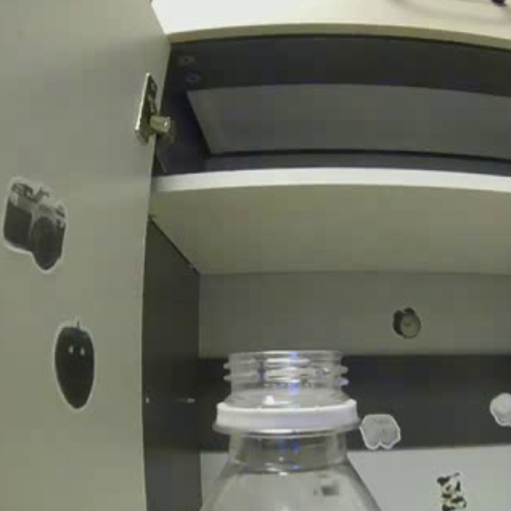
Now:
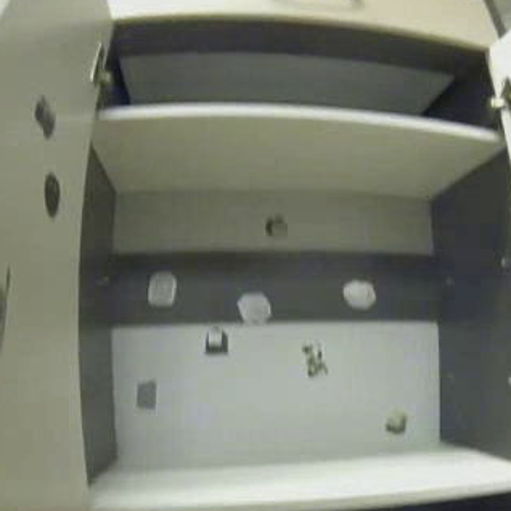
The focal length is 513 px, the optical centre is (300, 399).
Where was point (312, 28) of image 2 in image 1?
[448, 47]
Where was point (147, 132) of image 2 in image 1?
[230, 204]
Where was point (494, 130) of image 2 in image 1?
out of view
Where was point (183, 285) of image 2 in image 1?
hidden
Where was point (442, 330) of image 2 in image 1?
out of view
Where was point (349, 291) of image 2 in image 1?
[496, 407]
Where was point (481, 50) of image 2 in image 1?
out of view
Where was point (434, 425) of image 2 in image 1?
out of view
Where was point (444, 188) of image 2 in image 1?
out of view
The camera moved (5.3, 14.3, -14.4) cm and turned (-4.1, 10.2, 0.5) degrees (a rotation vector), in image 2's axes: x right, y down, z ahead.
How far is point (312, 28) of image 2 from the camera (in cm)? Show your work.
Match in image 1: (448, 47)
Lens distortion: too large to triangulate
Depth ≈ 45.9 cm
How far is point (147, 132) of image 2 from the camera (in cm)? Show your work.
Match in image 1: (230, 204)
Lens distortion: too large to triangulate
Depth ≈ 48.0 cm
